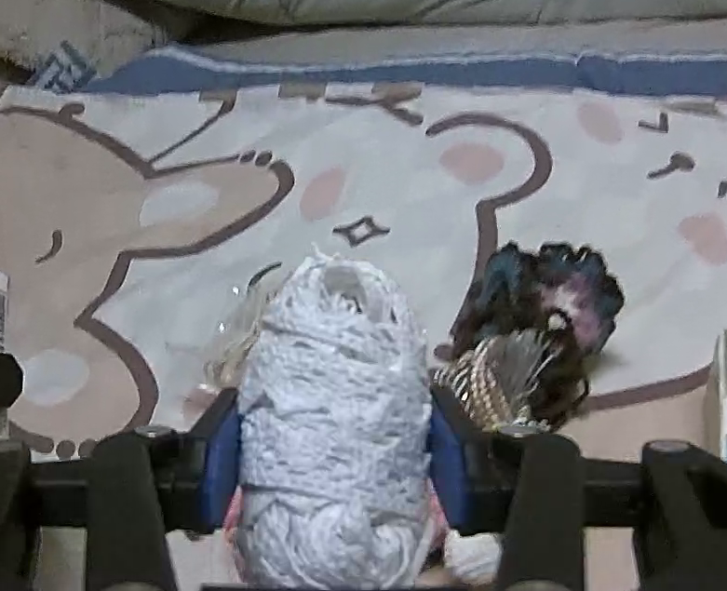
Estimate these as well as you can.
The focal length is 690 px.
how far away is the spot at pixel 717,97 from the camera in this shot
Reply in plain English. I'd say 48.3 centimetres.
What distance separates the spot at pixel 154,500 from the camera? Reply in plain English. 7.7 centimetres.
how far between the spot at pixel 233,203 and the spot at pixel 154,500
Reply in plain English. 43.3 centimetres or so.
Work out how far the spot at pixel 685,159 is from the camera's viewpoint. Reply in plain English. I'd say 44.1 centimetres.
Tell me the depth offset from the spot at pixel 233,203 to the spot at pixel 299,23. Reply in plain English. The spot at pixel 299,23 sits 21.9 centimetres further back.
